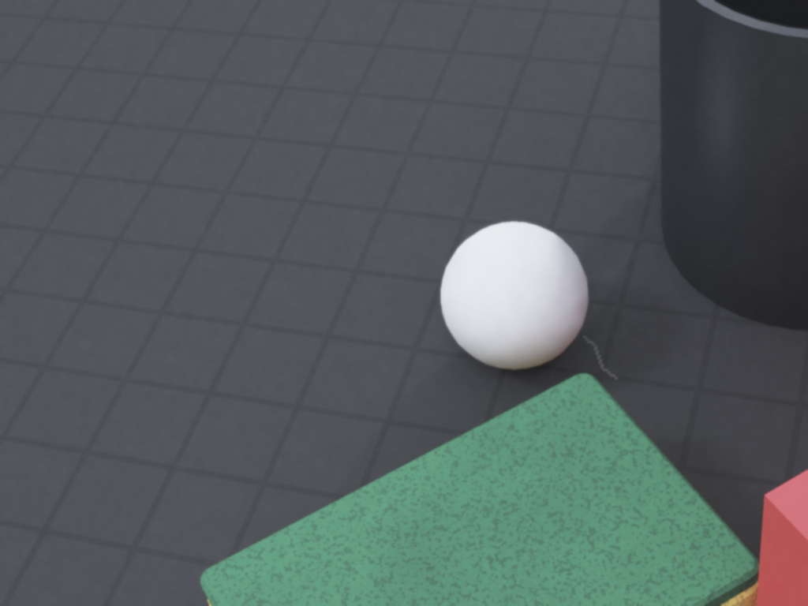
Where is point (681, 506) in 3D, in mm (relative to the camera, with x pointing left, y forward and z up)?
(-63, 341, -46)

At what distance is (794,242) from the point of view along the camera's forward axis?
1.278ft

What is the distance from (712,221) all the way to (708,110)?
3.7cm

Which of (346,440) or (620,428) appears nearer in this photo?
(620,428)

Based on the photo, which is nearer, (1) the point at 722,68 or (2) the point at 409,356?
(1) the point at 722,68

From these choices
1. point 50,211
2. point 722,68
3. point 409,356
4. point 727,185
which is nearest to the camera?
point 722,68

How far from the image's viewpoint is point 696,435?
0.393 m

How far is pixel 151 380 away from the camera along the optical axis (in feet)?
1.415

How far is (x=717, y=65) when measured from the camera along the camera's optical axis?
364 mm

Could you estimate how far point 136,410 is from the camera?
0.424 metres

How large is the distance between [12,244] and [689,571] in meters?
0.252

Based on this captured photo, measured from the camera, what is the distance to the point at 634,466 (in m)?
0.350

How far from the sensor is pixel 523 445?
1.177 ft

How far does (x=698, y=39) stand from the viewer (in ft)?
1.195

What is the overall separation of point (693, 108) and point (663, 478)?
0.097 metres

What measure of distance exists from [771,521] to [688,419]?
4.20 inches

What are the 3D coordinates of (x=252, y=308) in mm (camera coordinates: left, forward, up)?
(45, 446, -2)

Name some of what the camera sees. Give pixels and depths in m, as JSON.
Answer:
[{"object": "ball", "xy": [514, 295], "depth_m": 0.388}]
